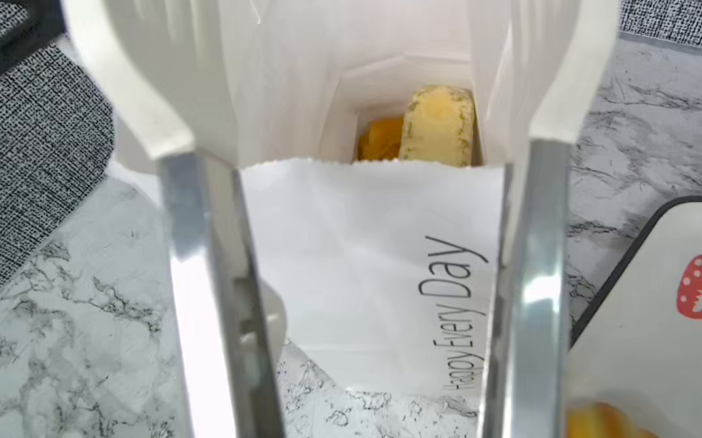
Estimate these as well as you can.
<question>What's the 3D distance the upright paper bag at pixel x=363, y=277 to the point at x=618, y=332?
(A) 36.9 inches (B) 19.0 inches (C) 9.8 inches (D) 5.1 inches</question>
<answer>(C)</answer>
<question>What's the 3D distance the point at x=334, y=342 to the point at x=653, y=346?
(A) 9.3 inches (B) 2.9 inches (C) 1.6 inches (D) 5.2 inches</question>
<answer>(A)</answer>
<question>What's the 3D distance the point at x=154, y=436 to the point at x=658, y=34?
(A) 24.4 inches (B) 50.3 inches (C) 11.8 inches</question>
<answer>(A)</answer>
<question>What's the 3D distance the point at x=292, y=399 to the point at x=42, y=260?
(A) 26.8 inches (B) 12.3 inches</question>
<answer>(B)</answer>
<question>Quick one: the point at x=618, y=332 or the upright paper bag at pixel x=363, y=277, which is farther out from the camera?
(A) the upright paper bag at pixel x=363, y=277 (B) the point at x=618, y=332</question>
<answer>(B)</answer>
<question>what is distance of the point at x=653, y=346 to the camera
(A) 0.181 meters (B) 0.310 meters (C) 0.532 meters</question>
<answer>(B)</answer>
